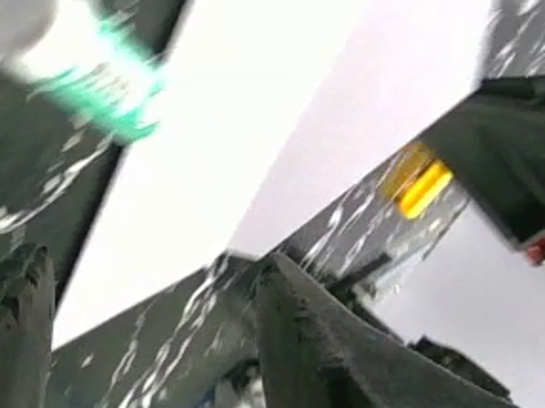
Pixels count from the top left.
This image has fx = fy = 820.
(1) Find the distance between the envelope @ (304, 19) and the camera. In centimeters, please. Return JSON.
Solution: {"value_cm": 26.4}
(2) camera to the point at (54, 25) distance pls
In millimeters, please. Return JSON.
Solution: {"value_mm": 141}
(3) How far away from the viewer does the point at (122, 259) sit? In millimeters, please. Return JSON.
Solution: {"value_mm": 281}
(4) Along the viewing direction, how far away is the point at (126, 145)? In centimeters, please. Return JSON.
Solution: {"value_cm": 23.1}
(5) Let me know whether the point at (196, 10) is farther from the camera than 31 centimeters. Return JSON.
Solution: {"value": false}
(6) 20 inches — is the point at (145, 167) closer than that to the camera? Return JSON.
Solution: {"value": true}
